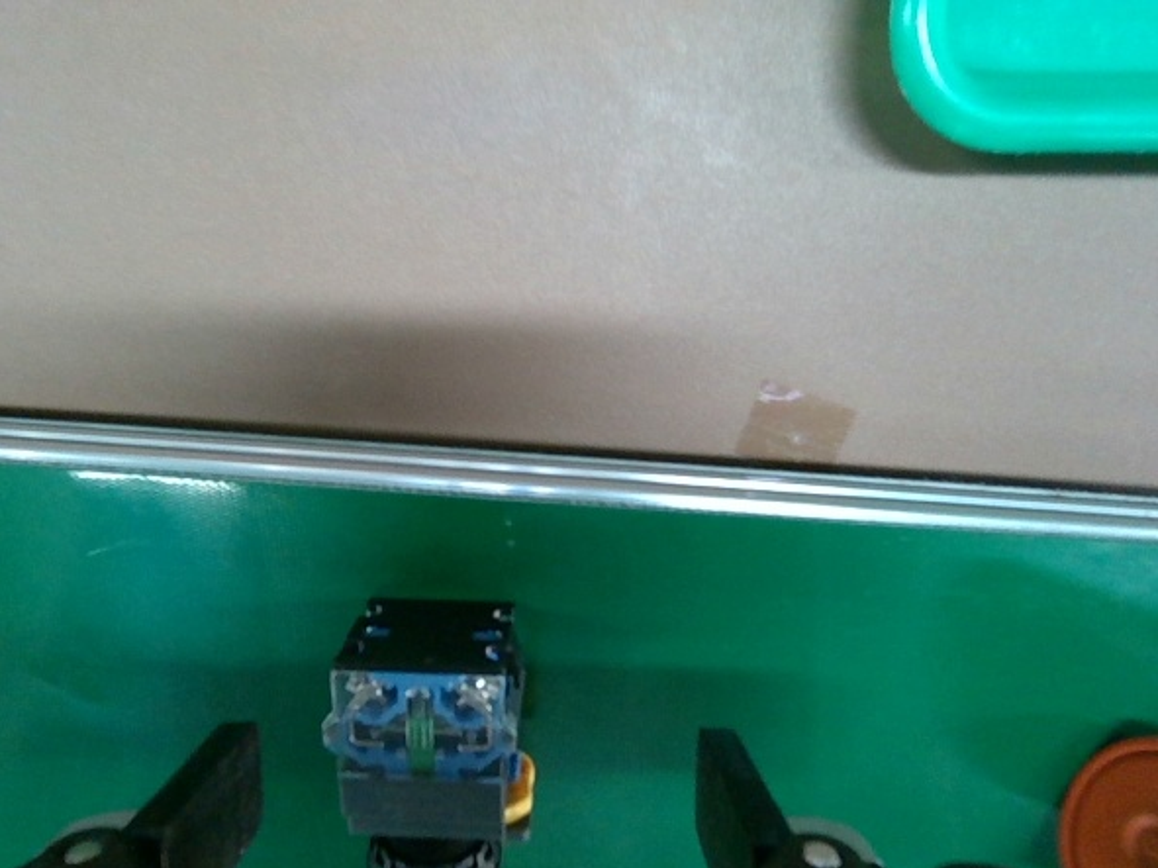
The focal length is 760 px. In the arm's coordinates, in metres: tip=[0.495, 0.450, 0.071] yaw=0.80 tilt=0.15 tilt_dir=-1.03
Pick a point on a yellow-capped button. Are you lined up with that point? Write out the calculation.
Yellow-capped button: at (424, 753)
Where the gripper would land: (486, 749)
Offset right in the image: about -0.011 m
Offset up in the image: about 0.006 m
Image right, in the arm's axes = (cos(yaw), sin(yaw)) = (cos(0.80), sin(0.80)) = (0.697, 0.717)
Image up, in the arm's axes = (-sin(yaw), cos(yaw)) = (-0.717, 0.697)
Move = offset right * image right + offset up * image up = -0.011 * (0.697, 0.717) + 0.006 * (-0.717, 0.697) = (-0.012, -0.004) m
New position = tip + move = (0.495, 0.450) + (-0.012, -0.004) = (0.483, 0.446) m
Distance to move = sqrt((-0.012)^2 + (-0.004)^2) = 0.013 m
Lined up (within 0.02 m)? 0.013 < 0.02, so yes
